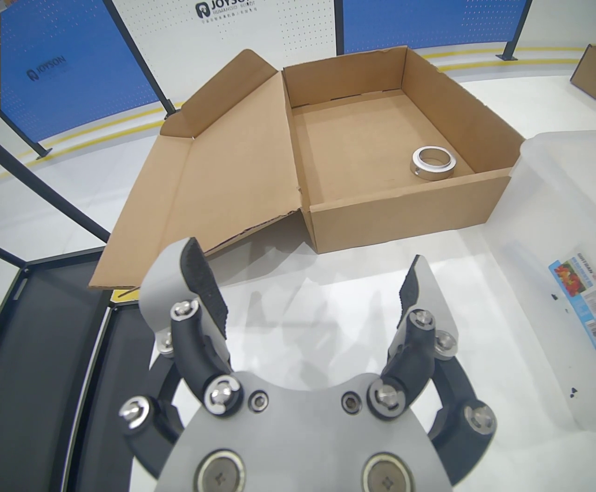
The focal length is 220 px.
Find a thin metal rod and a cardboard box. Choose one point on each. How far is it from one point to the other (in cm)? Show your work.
Thin metal rod: at (79, 217), depth ≈ 42.2 cm
Cardboard box: at (323, 139), depth ≈ 33.2 cm
Difference across the image ≈ 47.7 cm
Depth difference = 42.2 − 33.2 = 9.0 cm
Distance = √(difference across the image² + depth difference²) = √(47.7² + 9.0²) = 48.5 cm
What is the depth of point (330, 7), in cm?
116.6
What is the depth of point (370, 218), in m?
0.19
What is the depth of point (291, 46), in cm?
129.5
